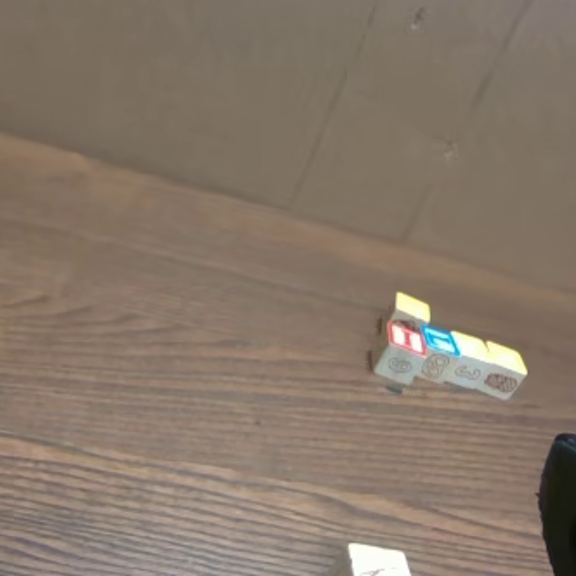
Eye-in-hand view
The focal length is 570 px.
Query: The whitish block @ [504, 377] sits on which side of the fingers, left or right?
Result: right
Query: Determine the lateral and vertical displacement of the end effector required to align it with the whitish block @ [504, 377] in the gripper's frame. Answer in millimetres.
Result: right by 211; down by 205
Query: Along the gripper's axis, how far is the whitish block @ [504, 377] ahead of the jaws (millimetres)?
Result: 292
